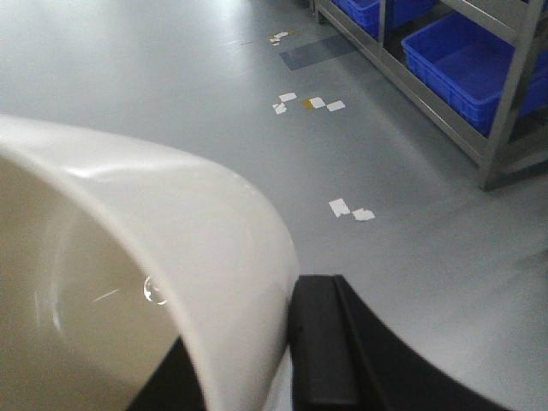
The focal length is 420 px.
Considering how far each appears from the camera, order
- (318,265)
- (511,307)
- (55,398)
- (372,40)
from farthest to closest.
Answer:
(372,40)
(318,265)
(511,307)
(55,398)

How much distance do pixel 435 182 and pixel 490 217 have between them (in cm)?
19.1

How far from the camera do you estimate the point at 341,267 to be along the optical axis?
1.194 metres

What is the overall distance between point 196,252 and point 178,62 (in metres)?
2.201

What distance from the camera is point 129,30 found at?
8.165ft

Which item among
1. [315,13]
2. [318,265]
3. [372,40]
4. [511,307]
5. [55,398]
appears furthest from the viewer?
[315,13]

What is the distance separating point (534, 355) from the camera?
3.154ft

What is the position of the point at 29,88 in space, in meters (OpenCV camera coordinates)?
(-1.276, -0.537, 2.229)

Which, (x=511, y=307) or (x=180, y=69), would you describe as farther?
(x=180, y=69)

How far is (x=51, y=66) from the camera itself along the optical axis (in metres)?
2.351

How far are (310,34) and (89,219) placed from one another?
2.102 metres

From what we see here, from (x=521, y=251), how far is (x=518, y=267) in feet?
0.176

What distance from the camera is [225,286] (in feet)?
0.305

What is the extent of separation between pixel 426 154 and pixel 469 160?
0.432 feet

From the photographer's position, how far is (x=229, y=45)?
7.116ft

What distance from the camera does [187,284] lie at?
0.082m

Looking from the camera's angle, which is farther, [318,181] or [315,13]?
[315,13]

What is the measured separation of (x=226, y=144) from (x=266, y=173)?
0.815 ft

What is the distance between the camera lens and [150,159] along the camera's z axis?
0.112 m

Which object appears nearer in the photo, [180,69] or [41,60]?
[180,69]

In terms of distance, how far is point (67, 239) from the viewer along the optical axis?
17.1 centimetres

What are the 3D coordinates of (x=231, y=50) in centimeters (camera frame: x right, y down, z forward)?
(-21.2, -71.2, 213.9)

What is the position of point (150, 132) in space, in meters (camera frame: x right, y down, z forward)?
(-0.521, -0.249, 1.791)
